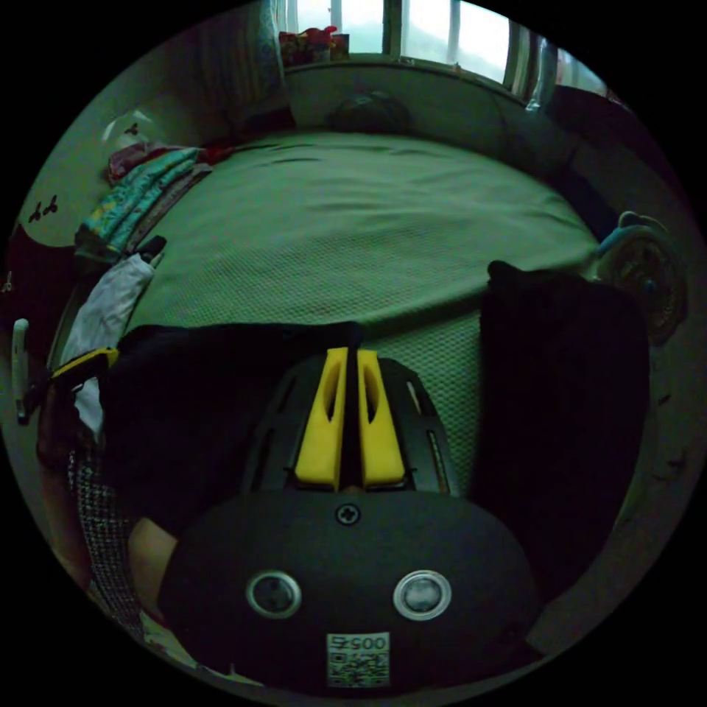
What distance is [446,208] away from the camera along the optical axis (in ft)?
1.132

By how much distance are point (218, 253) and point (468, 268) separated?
1.445 feet

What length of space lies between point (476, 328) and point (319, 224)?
0.309 metres

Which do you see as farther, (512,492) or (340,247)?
(340,247)

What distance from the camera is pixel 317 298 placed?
0.883 feet

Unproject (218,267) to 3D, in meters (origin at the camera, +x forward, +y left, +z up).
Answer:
(0.292, 0.239, 0.159)

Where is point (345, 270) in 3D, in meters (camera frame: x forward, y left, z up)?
(0.288, 0.015, 0.131)

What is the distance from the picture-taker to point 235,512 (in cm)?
4.3

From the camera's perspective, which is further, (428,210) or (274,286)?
(428,210)

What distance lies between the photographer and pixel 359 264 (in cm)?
29.1

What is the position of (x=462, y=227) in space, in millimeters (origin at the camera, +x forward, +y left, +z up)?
(322, -208, 257)

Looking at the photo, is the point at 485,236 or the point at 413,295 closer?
the point at 413,295

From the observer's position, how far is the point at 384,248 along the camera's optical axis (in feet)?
0.987

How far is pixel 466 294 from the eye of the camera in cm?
24.2

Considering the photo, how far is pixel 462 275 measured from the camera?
0.914ft

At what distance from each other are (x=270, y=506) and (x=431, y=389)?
0.684ft

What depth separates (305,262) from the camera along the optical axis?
0.293 metres

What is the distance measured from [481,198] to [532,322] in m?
0.507

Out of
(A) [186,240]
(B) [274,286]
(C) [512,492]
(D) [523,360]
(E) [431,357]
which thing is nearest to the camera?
(C) [512,492]

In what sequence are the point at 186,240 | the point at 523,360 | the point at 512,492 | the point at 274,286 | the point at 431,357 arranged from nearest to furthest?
the point at 512,492, the point at 523,360, the point at 431,357, the point at 274,286, the point at 186,240

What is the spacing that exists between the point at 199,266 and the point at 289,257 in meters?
0.186

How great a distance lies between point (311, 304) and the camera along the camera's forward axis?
0.266 metres

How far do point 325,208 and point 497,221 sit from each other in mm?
389
